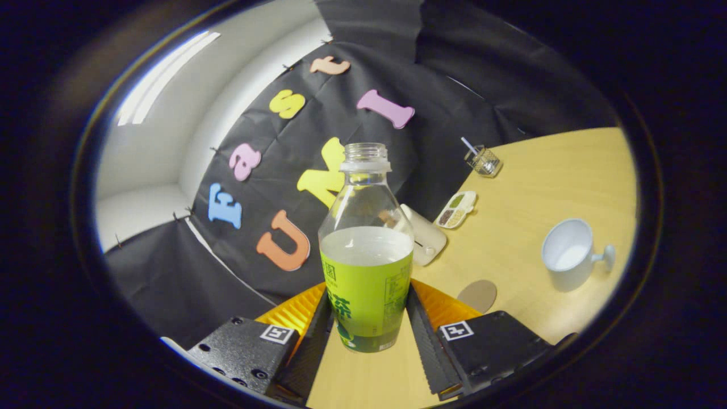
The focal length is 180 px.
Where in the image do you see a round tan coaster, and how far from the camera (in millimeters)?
(477, 295), 270 millimeters

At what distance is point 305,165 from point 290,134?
215mm

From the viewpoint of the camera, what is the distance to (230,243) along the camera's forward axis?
852 millimetres

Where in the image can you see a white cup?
[569, 253]

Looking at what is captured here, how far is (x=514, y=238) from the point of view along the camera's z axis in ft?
0.94

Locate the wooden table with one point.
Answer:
[528,192]

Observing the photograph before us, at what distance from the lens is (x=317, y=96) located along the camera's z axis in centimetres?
77.8

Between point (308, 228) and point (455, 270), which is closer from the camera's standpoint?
point (455, 270)

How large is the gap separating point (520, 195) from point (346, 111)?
0.85 metres

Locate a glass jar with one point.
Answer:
[484,161]

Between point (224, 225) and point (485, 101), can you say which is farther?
point (224, 225)

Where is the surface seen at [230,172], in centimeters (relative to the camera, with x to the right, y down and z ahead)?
(-83.3, -24.4, 85.1)

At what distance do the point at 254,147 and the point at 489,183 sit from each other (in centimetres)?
115.0

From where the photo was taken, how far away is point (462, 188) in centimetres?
76.6

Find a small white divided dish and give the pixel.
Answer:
(456, 209)

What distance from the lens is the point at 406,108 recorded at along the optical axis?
2.522ft

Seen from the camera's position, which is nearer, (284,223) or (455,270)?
(455,270)

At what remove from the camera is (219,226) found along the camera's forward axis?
0.86 meters

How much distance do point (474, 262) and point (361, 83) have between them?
1.04 m

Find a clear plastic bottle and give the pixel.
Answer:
(366, 250)

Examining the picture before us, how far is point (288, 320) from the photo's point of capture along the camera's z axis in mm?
77

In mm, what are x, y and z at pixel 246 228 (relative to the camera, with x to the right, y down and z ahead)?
(-696, 134, 865)

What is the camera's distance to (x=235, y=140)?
32.58 inches
